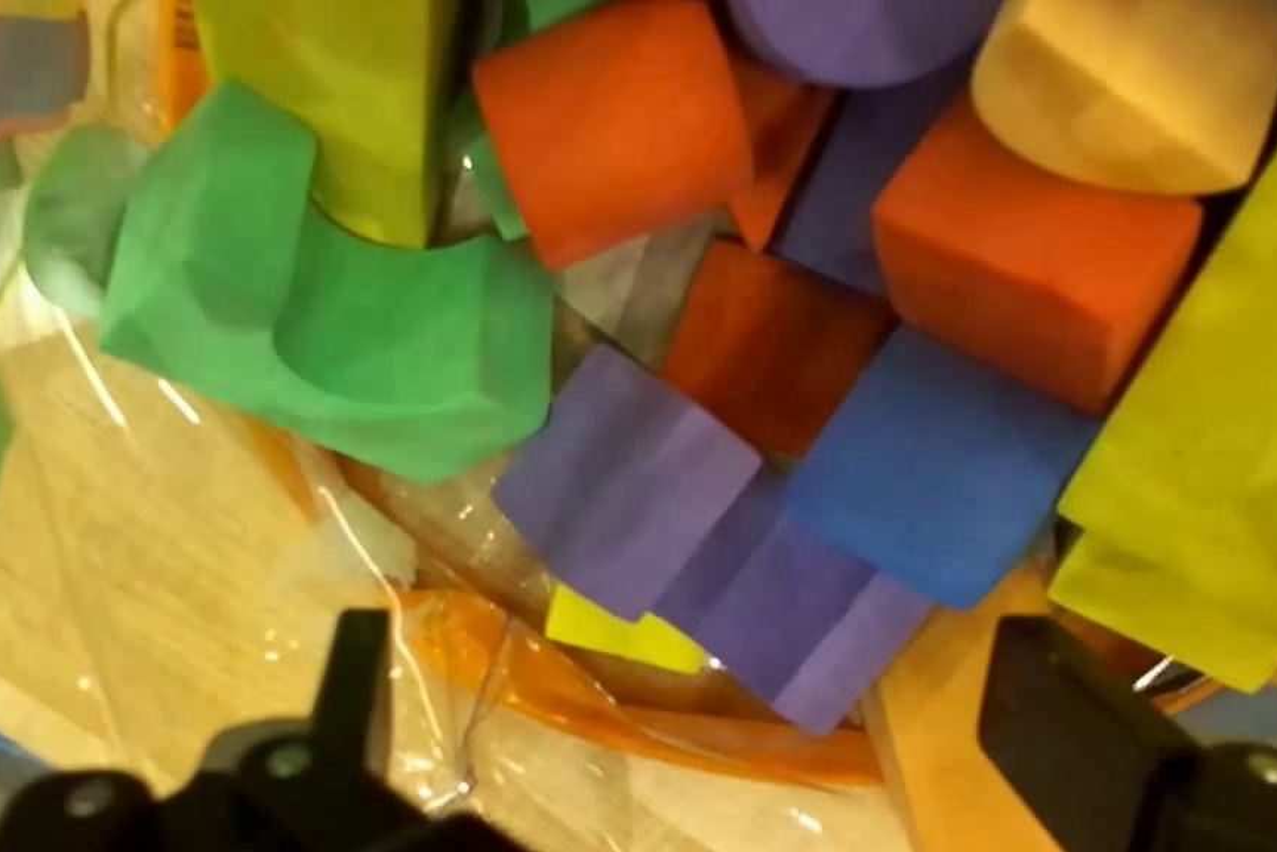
For a 6 centimetres opening, is the blue block located at (x=941, y=466) narrow enough? -> Yes
What's the camera depth reading for the green block located at (x=326, y=341)? In centimeters, please. -> 19.7 centimetres
please estimate depth for the purple block located at (x=628, y=482)
In centimeters, please. -> 18.1 centimetres
Compute the depth of the blue block located at (x=941, y=466) in camera coordinates. In centimeters, please. -> 17.8 centimetres
